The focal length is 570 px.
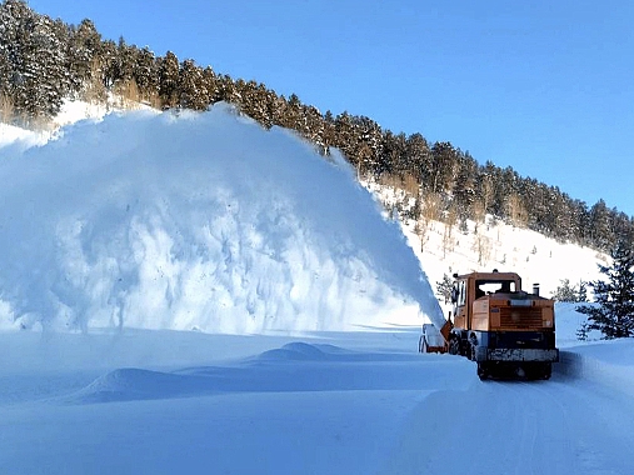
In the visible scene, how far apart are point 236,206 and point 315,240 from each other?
258 cm

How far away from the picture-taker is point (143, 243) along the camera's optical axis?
1390cm

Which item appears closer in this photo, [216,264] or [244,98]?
[216,264]

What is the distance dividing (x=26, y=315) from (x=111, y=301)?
1.82m

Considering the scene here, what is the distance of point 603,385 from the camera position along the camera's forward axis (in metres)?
10.9

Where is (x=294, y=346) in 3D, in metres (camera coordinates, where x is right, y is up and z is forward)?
(-0.43, -2.11, 10.98)

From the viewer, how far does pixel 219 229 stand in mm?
16224

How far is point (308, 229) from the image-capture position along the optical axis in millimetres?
17348

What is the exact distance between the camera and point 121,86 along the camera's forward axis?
5753cm

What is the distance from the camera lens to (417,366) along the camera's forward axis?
10466mm

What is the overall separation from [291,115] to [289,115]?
405 mm

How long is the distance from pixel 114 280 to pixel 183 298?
3.91 meters

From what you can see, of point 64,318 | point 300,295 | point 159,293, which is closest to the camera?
point 64,318

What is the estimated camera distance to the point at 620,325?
23.1 metres

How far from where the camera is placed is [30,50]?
4795cm

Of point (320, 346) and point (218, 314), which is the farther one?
point (218, 314)

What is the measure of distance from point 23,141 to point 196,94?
46897 millimetres

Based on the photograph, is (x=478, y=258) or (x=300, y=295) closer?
(x=300, y=295)

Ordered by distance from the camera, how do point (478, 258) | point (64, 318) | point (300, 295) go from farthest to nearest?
1. point (478, 258)
2. point (300, 295)
3. point (64, 318)

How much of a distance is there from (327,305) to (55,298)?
11.8 metres

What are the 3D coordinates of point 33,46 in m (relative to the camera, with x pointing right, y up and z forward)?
(-23.46, 15.79, 48.29)

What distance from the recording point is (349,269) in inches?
727

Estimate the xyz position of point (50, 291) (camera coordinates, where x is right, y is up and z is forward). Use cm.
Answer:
(-524, -107, 1148)
